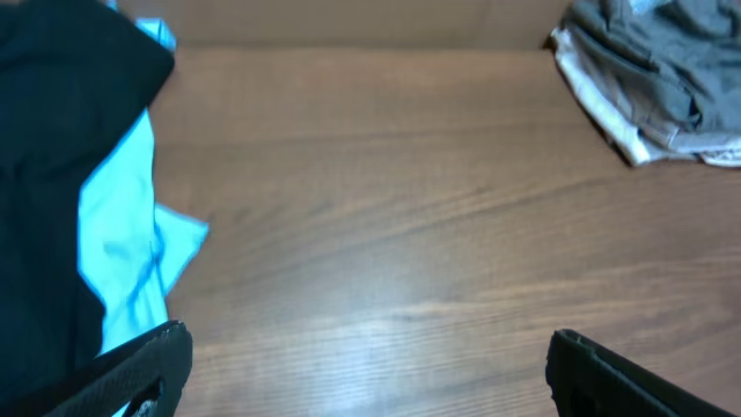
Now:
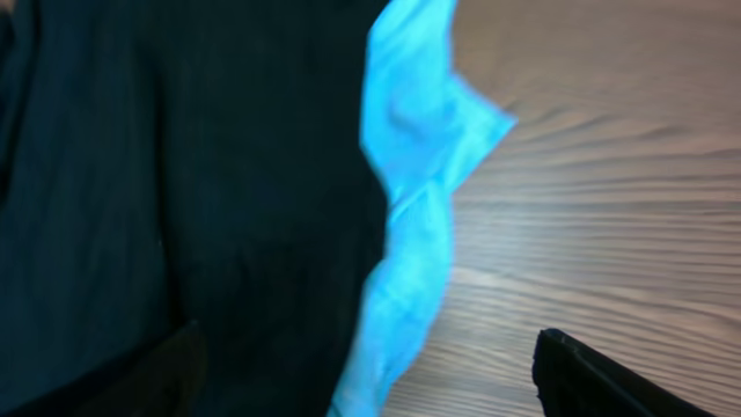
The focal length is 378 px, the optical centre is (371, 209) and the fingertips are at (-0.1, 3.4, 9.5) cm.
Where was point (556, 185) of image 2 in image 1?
[253, 264]
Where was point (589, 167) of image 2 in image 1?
[276, 244]
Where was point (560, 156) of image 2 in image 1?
[253, 242]
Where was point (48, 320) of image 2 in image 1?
out of view
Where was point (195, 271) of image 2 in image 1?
out of view
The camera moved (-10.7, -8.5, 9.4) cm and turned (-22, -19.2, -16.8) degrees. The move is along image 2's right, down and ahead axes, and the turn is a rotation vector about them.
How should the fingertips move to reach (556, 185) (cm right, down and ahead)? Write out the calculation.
Same point in image 1: (253, 264)
Lens distortion: small
Without the rotation = (253, 264) rotated by (22, 19.2, 16.8) degrees = (392, 101)
Disparity in x = 392 - 556 = -164 px
Pixels from centre = 392 - 371 = 21 px
Depth = (focal length * move right - pixels from centre * move ahead) / disparity = (378 * (-10.7) - 21 * 9.4) / (-164) = (-4044.6 - 197.4) / (-164) = -4242 / (-164) = 25.9 cm
Right of the camera = (x - centre x) * depth / focal length = (556 - 371) * 25.9 / 378 = 12.7 cm
Down from the camera = (y - centre y) * depth / focal length = (185 - 209) * 25.9 / 378 = -1.6 cm
From the fingertips = (right, down, depth) - fingertips = (12.7, -1.6, 25.9) - (-0.1, 3.4, 9.5) = (12.8, -5.0, 16.4) cm
Would the fingertips close on that exact spot? no
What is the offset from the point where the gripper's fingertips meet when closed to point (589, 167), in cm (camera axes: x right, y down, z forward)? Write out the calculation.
Same point in image 1: (276, 244)
Lens distortion: small
Without the rotation = (276, 244) rotated by (22, 19.2, 16.8) degrees = (419, 86)
Disparity in x = 419 - 589 = -170 px
Pixels from centre = 419 - 371 = 48 px
Depth = (focal length * move right - pixels from centre * move ahead) / disparity = (378 * (-10.7) - 48 * 9.4) / (-170) = (-4044.6 - 451.2) / (-170) = -4495.8 / (-170) = 26.4 cm
Right of the camera: about 15.4 cm
Down from the camera: about -3.0 cm
From the fingertips = (right, down, depth) - fingertips = (15.4, -3.0, 26.4) - (-0.1, 3.4, 9.5) = (15.5, -6.4, 16.9) cm
Would the fingertips close on that exact spot? no
